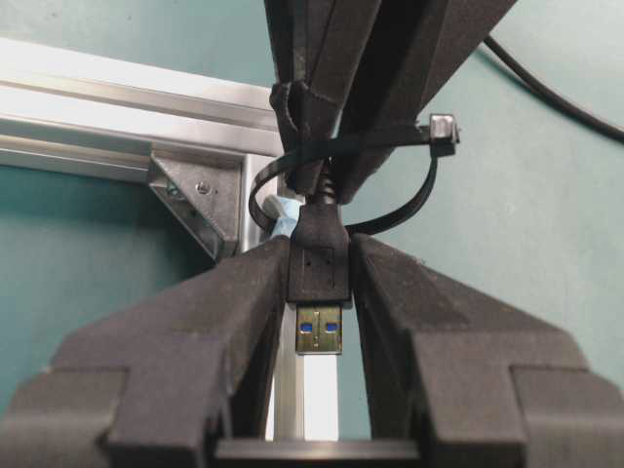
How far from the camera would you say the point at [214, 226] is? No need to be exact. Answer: approximately 20 cm
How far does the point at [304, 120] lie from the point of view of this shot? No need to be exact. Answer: approximately 15 cm
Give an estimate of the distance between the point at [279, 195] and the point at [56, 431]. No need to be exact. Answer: approximately 12 cm
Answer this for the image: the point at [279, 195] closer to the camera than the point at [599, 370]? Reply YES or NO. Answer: NO
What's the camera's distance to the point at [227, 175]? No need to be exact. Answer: approximately 21 cm
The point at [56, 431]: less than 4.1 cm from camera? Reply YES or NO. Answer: NO
